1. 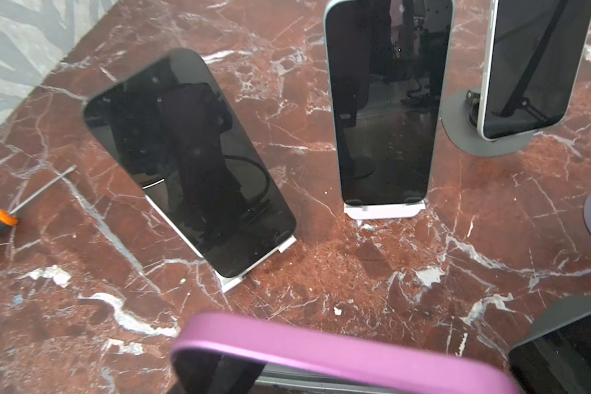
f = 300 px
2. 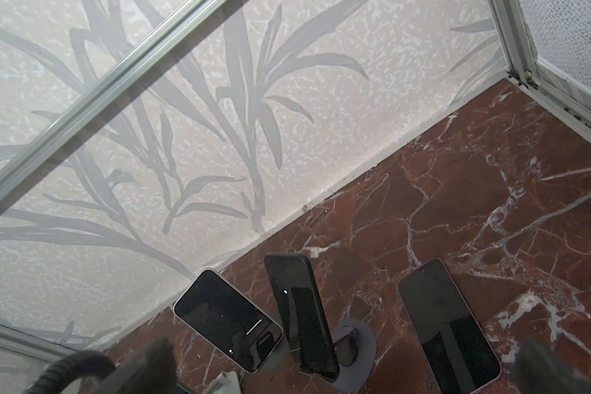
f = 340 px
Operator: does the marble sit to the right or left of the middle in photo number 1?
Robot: left
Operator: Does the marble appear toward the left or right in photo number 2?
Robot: right
